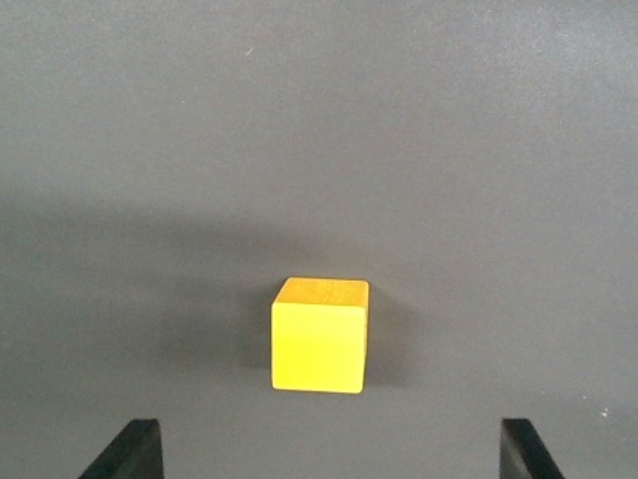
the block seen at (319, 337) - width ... 52 mm
